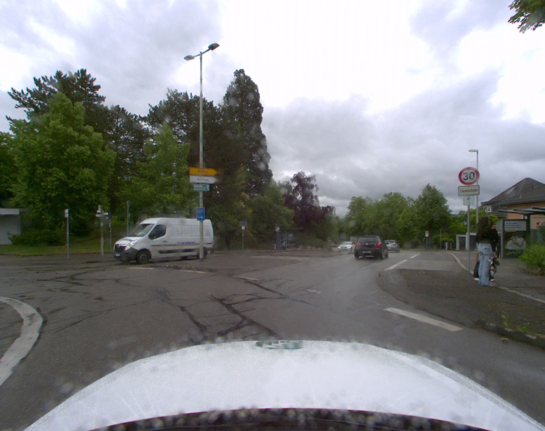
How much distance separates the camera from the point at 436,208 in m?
48.2

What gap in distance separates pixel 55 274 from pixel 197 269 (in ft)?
17.5

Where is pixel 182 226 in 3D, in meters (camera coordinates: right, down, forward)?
(-5.09, 0.65, 16.84)

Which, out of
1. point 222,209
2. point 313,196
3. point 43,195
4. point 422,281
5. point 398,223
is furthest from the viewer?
point 398,223

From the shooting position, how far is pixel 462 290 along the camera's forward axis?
6.57 m

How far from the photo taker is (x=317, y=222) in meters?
48.9

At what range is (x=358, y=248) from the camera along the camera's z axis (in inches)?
706

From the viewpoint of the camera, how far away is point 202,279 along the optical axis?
31.0 ft

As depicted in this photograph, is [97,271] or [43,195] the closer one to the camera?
[97,271]

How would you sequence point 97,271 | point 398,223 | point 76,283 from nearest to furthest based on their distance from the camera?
point 76,283 < point 97,271 < point 398,223

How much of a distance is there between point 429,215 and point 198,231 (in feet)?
143

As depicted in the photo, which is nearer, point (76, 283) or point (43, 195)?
point (76, 283)

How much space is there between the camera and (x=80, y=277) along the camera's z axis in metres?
10.3

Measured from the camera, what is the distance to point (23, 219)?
27.0 metres

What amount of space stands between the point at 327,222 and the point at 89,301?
168ft

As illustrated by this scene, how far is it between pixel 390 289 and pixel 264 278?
4025 millimetres

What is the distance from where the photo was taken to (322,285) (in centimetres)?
819

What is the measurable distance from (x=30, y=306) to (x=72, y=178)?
16.5m

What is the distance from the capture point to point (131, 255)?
14.4m

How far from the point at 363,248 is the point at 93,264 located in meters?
14.8

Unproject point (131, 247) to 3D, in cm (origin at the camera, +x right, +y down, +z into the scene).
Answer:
(-695, 155, 1461)

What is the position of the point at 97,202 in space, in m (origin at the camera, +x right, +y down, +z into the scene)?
(-12.76, -0.90, 21.78)

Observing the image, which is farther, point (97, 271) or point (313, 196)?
point (313, 196)
